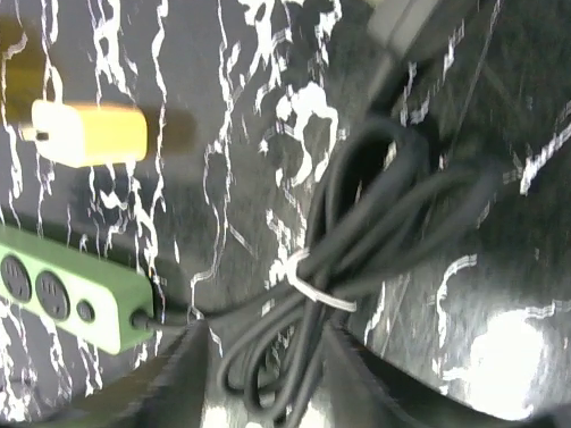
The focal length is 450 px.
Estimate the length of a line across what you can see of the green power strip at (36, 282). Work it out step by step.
Real span: about 5.4 cm
Edge pixels: (24, 308), (57, 243)
Span in pixels = sqrt((57 - 24)^2 + (308 - 243)^2) = 73 px
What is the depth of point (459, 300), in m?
0.18
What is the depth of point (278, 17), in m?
0.19
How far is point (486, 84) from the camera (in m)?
0.15
